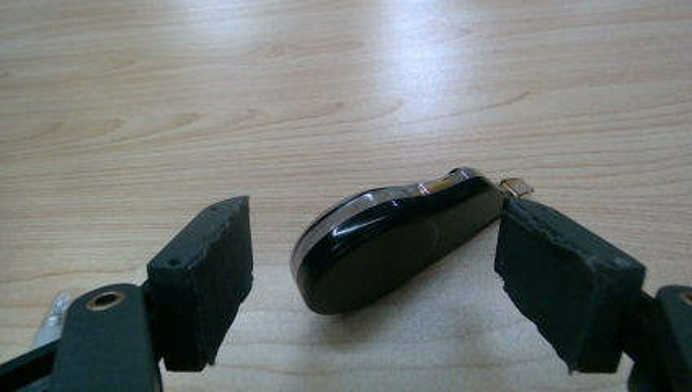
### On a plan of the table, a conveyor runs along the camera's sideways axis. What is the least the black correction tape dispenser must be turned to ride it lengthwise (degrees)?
26 degrees

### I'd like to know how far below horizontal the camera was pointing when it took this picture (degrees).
55 degrees

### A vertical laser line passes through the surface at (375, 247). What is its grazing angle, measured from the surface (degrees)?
9 degrees

